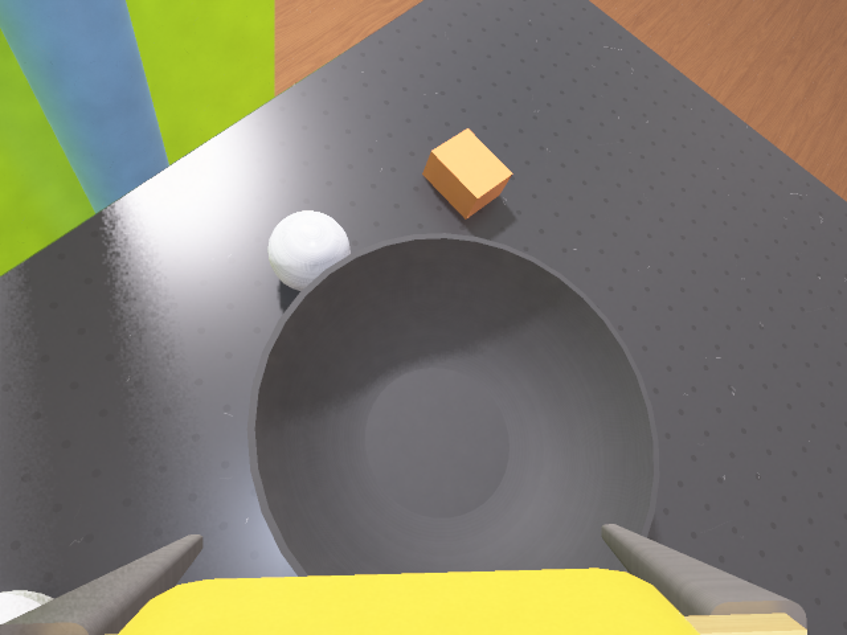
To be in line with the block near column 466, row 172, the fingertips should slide 0.038 meters right.
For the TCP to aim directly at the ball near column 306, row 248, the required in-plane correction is 0.048 meters left and 0.089 meters up.
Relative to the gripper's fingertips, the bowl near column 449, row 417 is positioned 0.024 meters right, 0.001 meters up and 0.160 meters forward.
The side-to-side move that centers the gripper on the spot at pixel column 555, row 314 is 0.081 meters right.
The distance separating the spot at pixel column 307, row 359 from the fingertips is 0.142 meters.
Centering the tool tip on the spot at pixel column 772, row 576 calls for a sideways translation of 0.206 meters right.
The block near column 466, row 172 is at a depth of 0.342 meters.
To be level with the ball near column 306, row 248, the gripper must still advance 0.140 meters.
